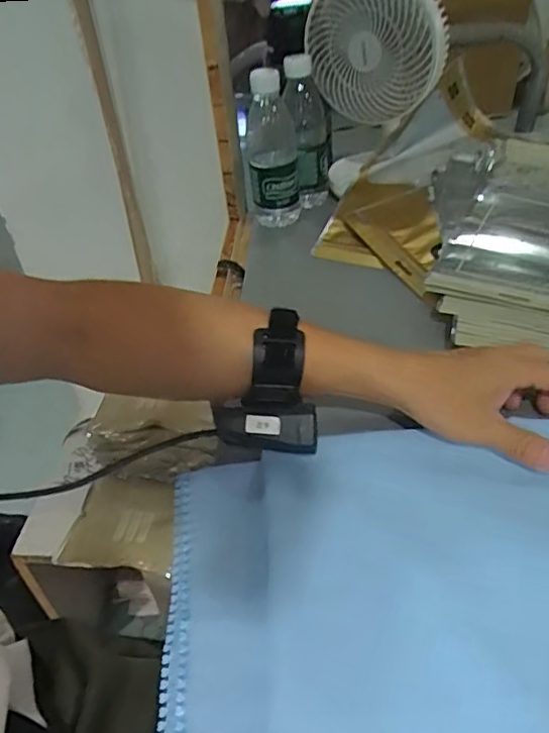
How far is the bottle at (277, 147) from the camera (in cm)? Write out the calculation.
Endpoints: (266, 67), (277, 227)
Real size ≈ 19.0 cm
Size in the image = √((277 - 266)² + (227 - 67)²) = 160 px
Focal length ≈ 580 px
Depth = focal length × real size / size in the image = 580 × 19.0 / 160 = 68.9 cm
